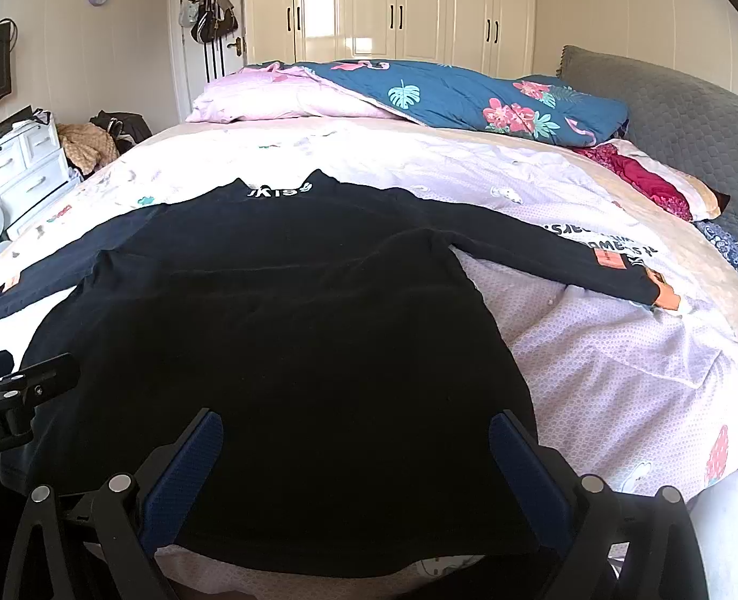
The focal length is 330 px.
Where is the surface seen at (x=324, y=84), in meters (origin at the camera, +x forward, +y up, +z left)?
(1.068, 0.836, 0.160)

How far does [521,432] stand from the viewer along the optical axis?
91 millimetres

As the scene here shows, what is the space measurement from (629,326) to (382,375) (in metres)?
0.234

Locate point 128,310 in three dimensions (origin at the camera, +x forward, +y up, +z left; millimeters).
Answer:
(235, -6, 212)

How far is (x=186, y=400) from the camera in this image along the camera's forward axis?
0.177 m

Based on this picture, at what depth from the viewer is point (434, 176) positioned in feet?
1.731

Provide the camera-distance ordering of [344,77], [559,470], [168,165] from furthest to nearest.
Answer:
1. [344,77]
2. [168,165]
3. [559,470]

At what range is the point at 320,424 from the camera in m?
0.169

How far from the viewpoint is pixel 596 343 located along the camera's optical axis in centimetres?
21.6

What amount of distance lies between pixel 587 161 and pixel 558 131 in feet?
0.497

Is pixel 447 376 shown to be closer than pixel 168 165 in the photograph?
Yes

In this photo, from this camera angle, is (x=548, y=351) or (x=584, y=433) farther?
(x=548, y=351)

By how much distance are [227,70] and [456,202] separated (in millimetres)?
3181

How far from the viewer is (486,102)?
3.048 feet

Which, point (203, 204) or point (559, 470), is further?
point (203, 204)

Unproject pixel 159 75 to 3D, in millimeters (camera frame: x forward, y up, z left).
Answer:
(2148, 2241, 1979)

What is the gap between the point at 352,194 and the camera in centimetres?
42.2

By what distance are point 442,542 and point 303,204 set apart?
15.12 inches

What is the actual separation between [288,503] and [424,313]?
6.07 inches

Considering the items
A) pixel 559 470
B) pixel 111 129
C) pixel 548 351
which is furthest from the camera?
pixel 111 129

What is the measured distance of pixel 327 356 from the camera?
0.678ft

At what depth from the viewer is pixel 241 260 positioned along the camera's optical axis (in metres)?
0.302

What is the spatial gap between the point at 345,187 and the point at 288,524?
40.8cm
